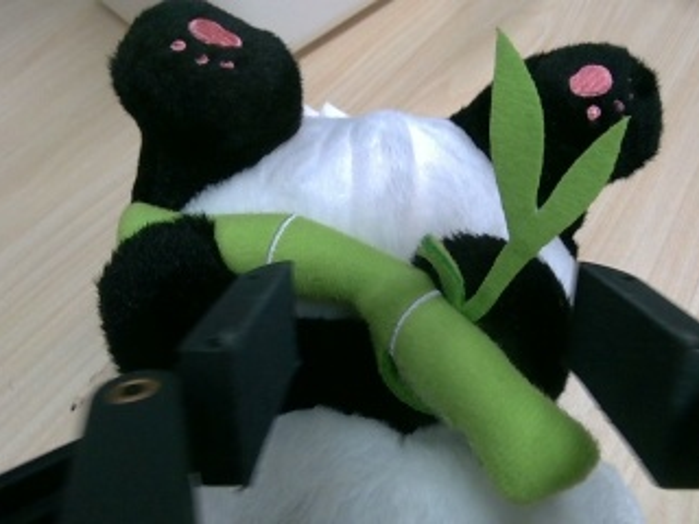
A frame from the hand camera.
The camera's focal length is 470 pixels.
Q1. Find the depth of the spot at (448, 40). (Unit: mm) Leave out the unit.
A1. 309

Q2. Length of the straight line joining the black-and-white panda plush seen at (365, 177) and the green felt bamboo stalk seen at (442, 361), in mm? Leave out the unit.
A2. 52

Q3. What is the depth value of the green felt bamboo stalk seen at (442, 361), in mm? Leave out the unit.
A3. 89

